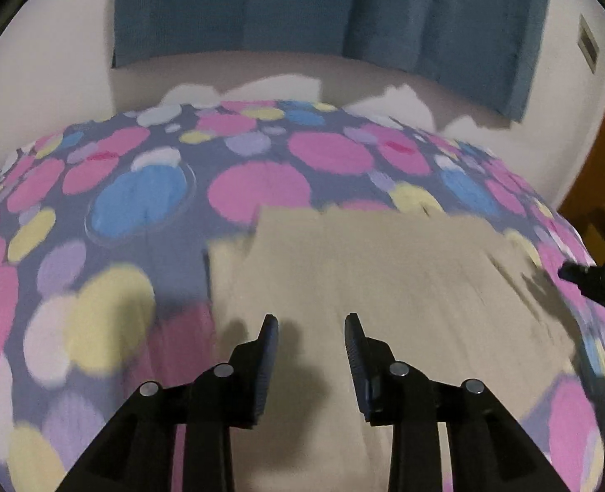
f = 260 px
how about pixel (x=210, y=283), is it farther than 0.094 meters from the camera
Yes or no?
yes
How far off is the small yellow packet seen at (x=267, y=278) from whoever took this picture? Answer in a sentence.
I can't see the small yellow packet here.
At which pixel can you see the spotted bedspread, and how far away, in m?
(x=151, y=196), 0.276 meters
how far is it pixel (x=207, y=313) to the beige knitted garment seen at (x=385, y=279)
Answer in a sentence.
I get 0.162 meters.
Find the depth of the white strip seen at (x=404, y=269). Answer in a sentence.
I can't see the white strip here.
